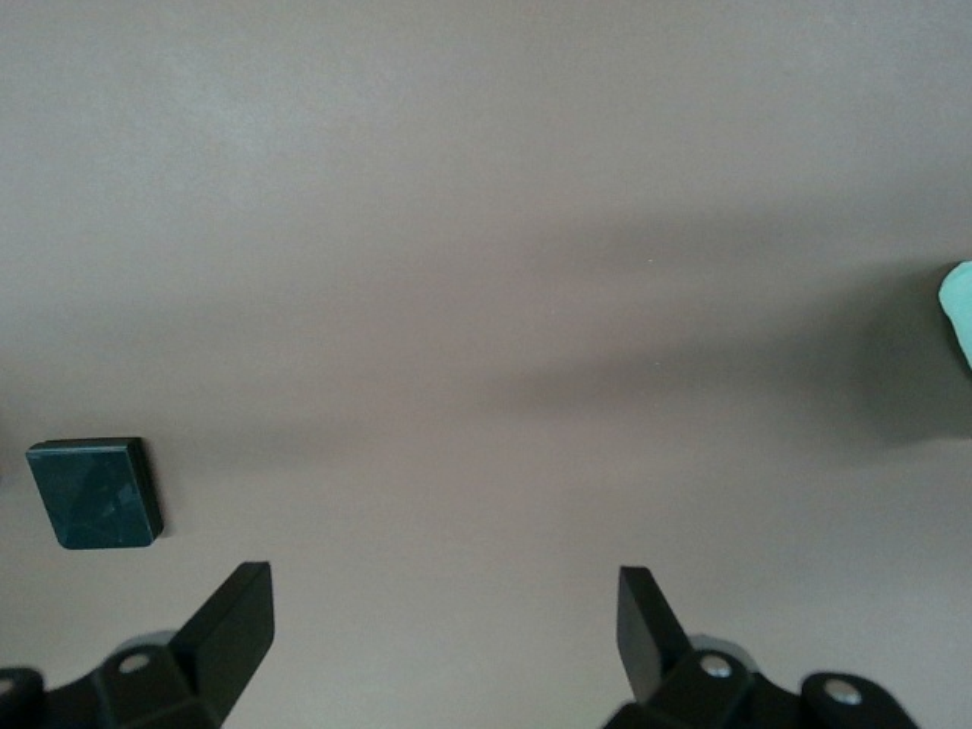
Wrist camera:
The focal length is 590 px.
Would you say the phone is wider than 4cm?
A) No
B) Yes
B
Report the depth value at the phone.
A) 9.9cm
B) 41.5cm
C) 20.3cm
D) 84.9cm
B
